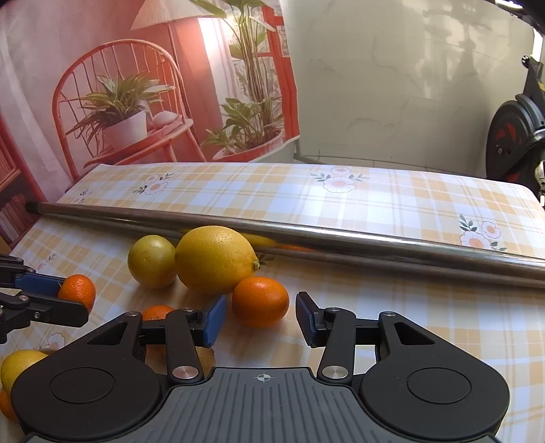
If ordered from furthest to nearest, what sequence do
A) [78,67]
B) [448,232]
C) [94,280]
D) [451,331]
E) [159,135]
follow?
[159,135] > [78,67] > [94,280] > [448,232] > [451,331]

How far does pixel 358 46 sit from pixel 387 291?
1126 millimetres

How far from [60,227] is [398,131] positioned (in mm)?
1313

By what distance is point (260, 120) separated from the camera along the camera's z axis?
0.91 metres

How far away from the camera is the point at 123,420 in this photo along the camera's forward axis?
3.5cm

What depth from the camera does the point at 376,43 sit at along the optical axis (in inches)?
30.28

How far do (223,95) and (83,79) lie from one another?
0.47 meters

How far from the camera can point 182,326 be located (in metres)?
0.08

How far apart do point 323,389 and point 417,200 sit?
25.7 centimetres

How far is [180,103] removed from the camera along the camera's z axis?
689mm

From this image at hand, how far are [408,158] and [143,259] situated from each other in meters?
1.31

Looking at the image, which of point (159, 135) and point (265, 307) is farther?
point (159, 135)

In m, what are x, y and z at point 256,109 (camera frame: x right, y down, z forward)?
(-0.023, -0.486, 0.874)

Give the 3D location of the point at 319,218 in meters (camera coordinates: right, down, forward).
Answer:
(0.056, -0.019, 0.246)

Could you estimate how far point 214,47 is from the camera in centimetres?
64.6

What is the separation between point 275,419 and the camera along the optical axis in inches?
1.62

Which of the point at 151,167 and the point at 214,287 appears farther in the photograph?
the point at 151,167

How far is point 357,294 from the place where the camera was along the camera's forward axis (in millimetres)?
177

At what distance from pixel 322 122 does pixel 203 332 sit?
4.050 ft

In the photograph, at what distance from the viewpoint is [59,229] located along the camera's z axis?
13.34 inches

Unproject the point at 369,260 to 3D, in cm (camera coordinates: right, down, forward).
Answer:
(8.0, 1.6, 17.9)

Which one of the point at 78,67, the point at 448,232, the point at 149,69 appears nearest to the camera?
the point at 448,232

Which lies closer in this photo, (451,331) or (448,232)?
(451,331)
